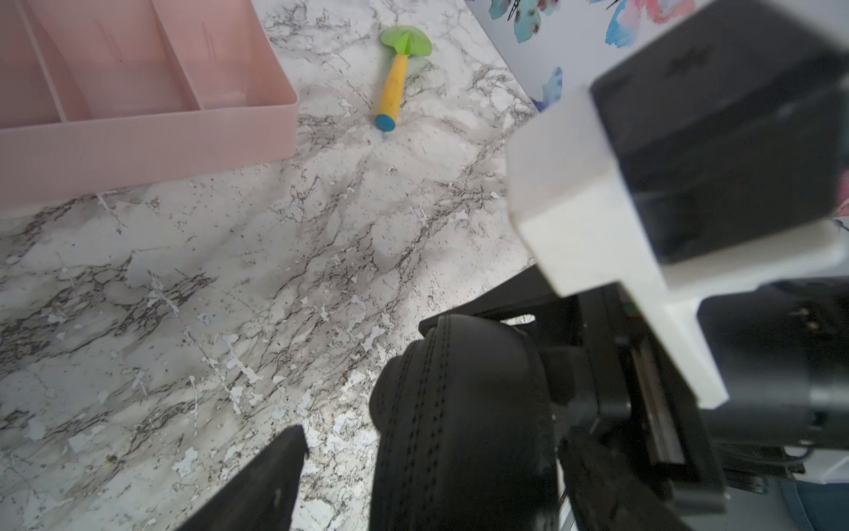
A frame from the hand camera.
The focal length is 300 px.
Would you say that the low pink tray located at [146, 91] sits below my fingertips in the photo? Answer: No.
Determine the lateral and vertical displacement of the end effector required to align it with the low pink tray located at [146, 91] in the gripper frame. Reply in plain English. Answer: To center the low pink tray located at [146, 91] on the tool axis, the gripper moves 9.9 inches to the left and 4.0 inches up.
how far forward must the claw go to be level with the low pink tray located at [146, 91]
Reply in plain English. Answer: The axial distance from the jaws to the low pink tray located at [146, 91] is 9.6 inches.
